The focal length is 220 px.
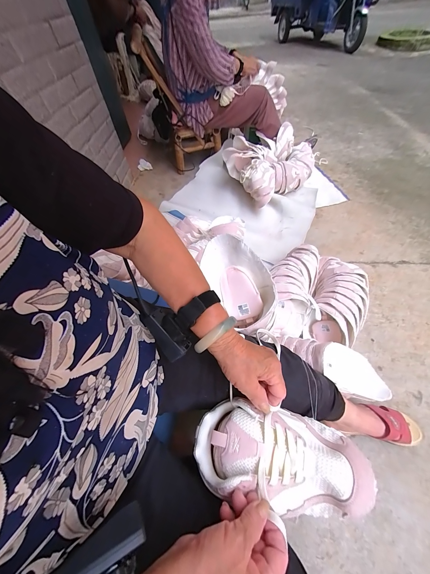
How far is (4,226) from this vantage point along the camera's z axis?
150 mm

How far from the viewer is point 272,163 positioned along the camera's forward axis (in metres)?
1.148

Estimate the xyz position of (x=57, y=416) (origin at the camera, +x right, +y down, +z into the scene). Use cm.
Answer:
(-12.7, 10.5, 17.6)

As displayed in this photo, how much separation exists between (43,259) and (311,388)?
1.259 feet

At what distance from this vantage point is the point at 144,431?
280 millimetres

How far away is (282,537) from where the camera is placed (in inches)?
8.49

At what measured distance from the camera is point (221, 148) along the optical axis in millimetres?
1306

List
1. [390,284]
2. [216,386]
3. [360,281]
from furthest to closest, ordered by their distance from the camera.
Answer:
[390,284]
[360,281]
[216,386]

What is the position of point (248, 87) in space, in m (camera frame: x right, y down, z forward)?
(0.173, -1.015, 1.113)

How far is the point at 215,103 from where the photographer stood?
3.615 ft

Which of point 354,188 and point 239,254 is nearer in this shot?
point 239,254

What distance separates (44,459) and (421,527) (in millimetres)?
802

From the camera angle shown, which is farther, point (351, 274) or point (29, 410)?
point (351, 274)

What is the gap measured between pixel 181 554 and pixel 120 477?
10.0cm

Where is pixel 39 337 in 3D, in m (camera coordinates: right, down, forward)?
(-0.138, 0.040, 0.171)

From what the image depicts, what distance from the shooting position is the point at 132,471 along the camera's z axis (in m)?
0.265

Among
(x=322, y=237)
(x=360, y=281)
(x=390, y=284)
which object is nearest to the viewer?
(x=360, y=281)

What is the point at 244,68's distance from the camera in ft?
3.519

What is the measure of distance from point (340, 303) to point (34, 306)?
727 mm

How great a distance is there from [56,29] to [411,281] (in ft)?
5.206

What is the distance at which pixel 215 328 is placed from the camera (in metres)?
0.265

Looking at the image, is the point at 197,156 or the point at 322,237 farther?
the point at 197,156

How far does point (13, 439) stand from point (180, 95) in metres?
1.437
